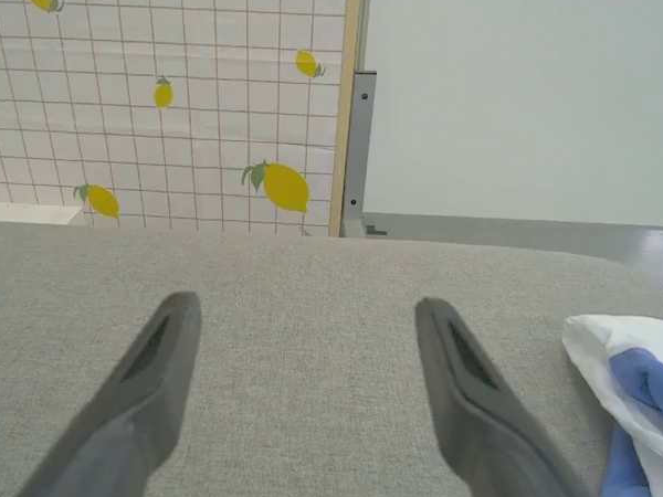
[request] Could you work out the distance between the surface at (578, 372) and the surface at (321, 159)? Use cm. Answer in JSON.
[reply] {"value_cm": 66.4}
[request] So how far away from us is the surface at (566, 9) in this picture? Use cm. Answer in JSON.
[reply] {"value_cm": 98.7}
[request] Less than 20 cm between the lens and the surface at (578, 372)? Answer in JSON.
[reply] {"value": false}
